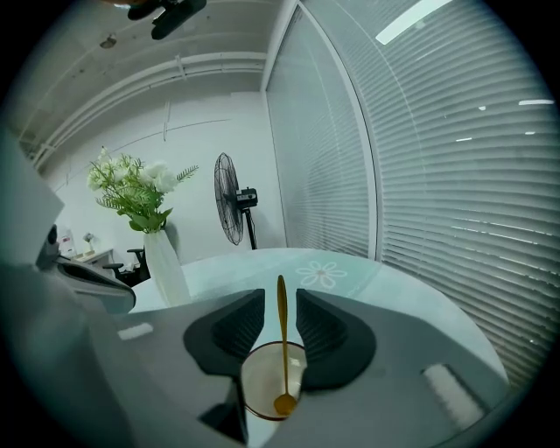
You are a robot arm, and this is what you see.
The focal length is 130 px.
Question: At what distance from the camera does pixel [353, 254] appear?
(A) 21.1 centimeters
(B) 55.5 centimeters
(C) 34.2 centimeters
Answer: (B)

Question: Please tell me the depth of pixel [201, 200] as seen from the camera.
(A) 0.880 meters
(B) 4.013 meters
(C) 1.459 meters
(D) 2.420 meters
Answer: (C)

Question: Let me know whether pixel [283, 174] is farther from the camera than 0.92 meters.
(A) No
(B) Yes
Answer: (B)

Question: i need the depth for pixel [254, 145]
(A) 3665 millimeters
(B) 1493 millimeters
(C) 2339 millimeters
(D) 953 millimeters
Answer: (B)

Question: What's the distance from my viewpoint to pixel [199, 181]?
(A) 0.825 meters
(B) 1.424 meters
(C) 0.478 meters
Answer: (B)

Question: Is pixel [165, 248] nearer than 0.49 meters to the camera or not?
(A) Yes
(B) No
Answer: (A)

